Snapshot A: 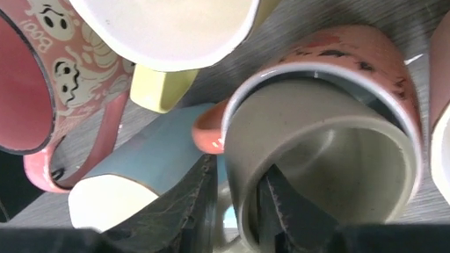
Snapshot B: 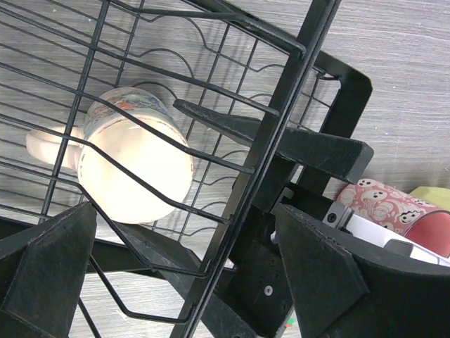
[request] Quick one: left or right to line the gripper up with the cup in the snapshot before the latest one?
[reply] right
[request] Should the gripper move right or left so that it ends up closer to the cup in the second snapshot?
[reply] right
